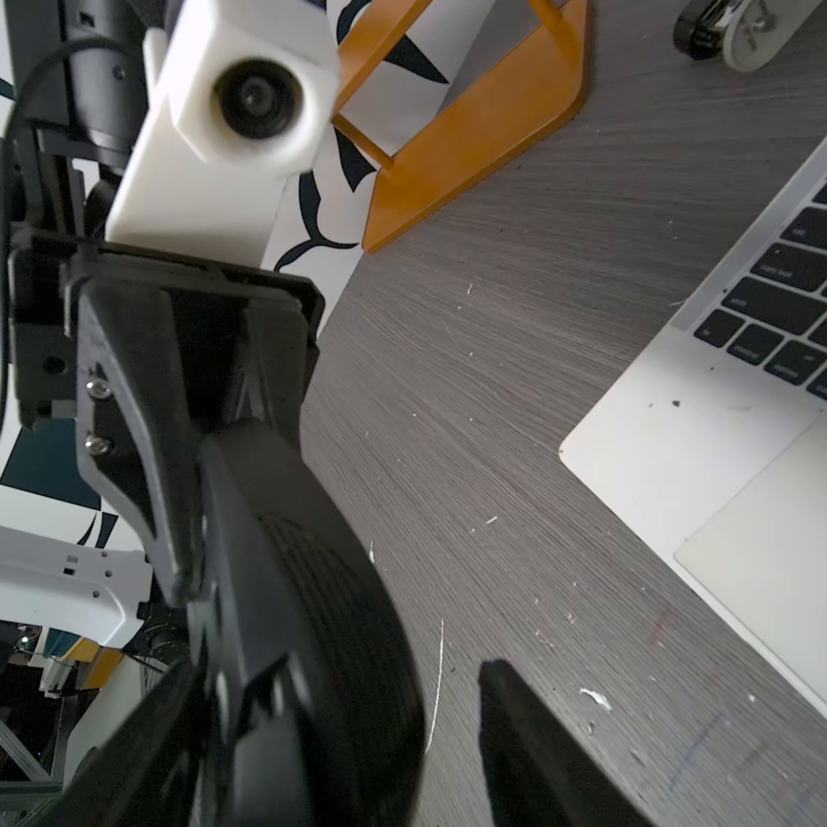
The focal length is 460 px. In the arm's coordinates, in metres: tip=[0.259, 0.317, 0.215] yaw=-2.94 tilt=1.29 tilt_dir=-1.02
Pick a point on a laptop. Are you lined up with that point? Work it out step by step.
Laptop: pixel (808, 446)
Spot straight below the gripper: (705, 750)
Gap right in the image ≈ 0.086 m
Gap up in the image ≈ 0.099 m
Image right, in the arm's axes = (cos(yaw), sin(yaw)) = (cos(-2.94), sin(-2.94)) = (-0.980, -0.200)
Image up, in the arm's axes = (-sin(yaw), cos(yaw)) = (0.200, -0.980)
Move = gap right · image right + gap up · image up = 0.086 · (-0.980, -0.200) + 0.099 · (0.200, -0.980) = (-0.064, -0.114) m
Target = tip + move = (0.259, 0.317) + (-0.064, -0.114) = (0.195, 0.203) m
Distance to move = √((-0.064)² + (-0.114)²) = 0.131 m
Lined up (within 0.02 m)? 0.131 ≥ 0.02, so no
